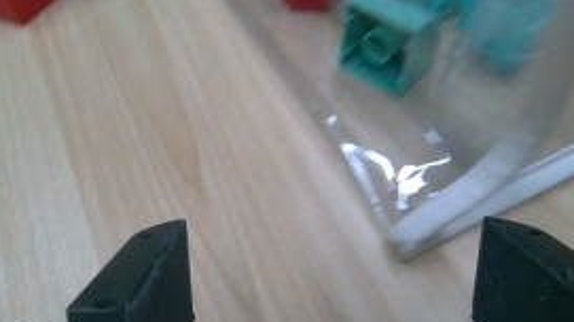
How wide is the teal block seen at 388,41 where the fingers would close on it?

37 millimeters.

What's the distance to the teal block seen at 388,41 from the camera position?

177 millimeters.

